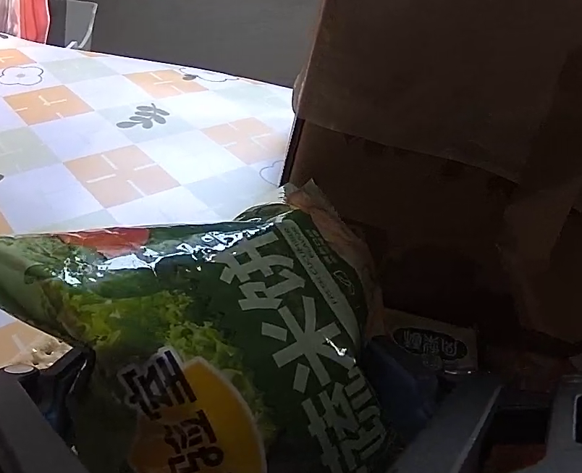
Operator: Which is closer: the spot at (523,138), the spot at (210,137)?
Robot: The spot at (523,138).
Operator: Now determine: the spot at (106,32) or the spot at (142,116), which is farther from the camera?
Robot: The spot at (106,32).
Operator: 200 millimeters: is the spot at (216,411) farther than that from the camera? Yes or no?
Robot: No.
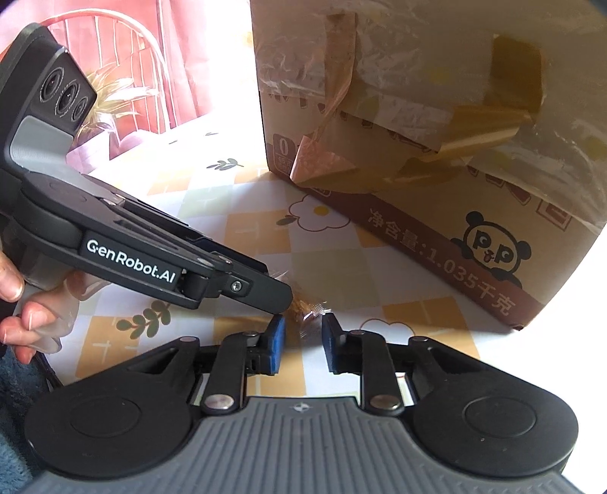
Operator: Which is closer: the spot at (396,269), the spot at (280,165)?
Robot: The spot at (396,269).
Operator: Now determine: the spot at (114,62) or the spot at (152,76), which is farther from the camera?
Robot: The spot at (152,76).
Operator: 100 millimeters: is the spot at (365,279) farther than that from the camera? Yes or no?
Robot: Yes.
